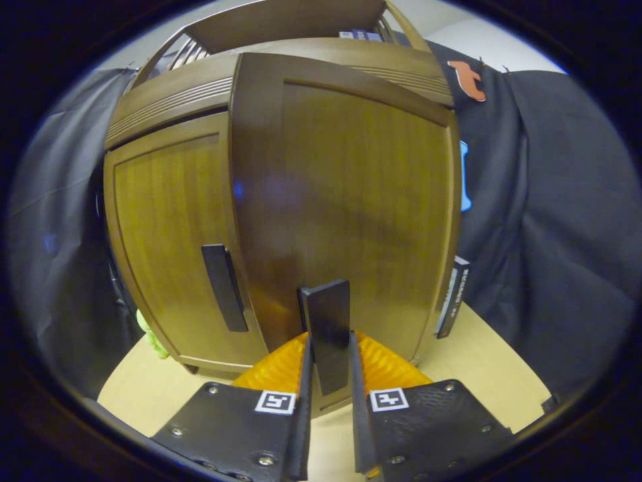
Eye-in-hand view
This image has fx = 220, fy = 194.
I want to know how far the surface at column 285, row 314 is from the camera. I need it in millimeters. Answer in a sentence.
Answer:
The depth of the surface at column 285, row 314 is 126 millimeters.
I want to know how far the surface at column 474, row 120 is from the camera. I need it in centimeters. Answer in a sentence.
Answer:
Along the camera's viewing axis, the surface at column 474, row 120 is 53.1 centimeters out.
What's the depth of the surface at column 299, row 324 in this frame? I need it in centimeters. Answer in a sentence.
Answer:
Relative to the camera, the surface at column 299, row 324 sits at a depth of 13.1 centimeters.
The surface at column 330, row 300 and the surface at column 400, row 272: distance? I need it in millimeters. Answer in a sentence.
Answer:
The surface at column 330, row 300 and the surface at column 400, row 272 sit about 71 millimeters from each other.
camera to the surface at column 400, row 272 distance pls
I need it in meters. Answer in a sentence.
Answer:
Along the camera's viewing axis, the surface at column 400, row 272 is 0.157 meters out.
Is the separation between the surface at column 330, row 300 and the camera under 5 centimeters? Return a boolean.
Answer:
false
